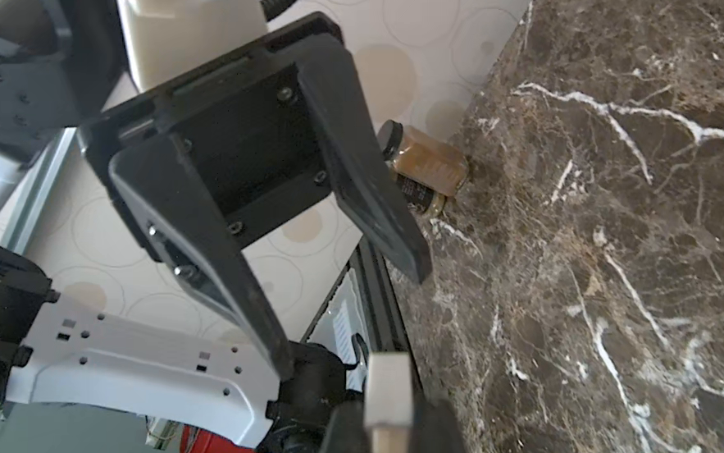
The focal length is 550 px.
Is the brown bottle at (427, 164) more distant from the camera than 30 cm?
yes
depth from camera for the small white usb drive at (389, 384)
In cm, please. Use a full sentence.
The estimated depth of the small white usb drive at (389, 384) from the camera is 10.0 cm.
Need to know if the spot at pixel (335, 81) is further from the camera than the spot at pixel (494, 185).
no
Estimate the distance between the camera and the spot at pixel (491, 83). In cm, please. Use a full sentence.
The camera sees the spot at pixel (491, 83) at a depth of 64.4 cm.
Give me the depth of the spot at pixel (618, 204). In cm, please. Use a full sentence.
The distance between the lens and the spot at pixel (618, 204) is 42.0 cm.
Which is further into the scene, the spot at pixel (233, 289) or the spot at pixel (680, 391)? Use a full sentence.
Between the spot at pixel (233, 289) and the spot at pixel (680, 391), the more distant from the lens is the spot at pixel (680, 391).
